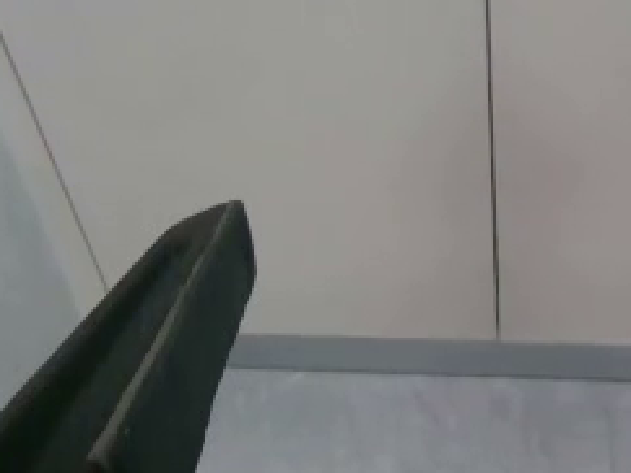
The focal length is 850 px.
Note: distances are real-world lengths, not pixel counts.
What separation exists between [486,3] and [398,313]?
14.63 inches

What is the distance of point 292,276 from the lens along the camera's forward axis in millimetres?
917

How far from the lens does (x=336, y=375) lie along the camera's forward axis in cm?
108.8

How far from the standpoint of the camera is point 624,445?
92.3cm

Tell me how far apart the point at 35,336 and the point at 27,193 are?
0.14 m

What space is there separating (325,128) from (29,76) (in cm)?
25.9

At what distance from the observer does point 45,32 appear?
78.3cm

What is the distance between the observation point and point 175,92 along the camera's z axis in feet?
2.61

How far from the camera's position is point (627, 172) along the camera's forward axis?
74.2cm

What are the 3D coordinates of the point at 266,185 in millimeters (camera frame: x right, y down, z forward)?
(-42, -48, 842)

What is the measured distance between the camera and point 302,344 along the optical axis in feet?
3.47

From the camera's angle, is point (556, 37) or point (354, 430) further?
point (354, 430)

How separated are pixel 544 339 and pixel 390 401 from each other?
22.4 centimetres

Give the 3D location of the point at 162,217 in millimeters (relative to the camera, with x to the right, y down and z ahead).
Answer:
(-145, -19, 895)

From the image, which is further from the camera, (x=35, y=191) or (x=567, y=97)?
(x=35, y=191)

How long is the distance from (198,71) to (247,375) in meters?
0.46

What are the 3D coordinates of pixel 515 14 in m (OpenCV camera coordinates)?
(0.161, -0.180, 0.671)

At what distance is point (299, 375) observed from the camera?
1.10 m

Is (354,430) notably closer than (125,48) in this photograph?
No

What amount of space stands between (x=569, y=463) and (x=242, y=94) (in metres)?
0.54

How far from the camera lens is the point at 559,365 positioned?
99.8cm
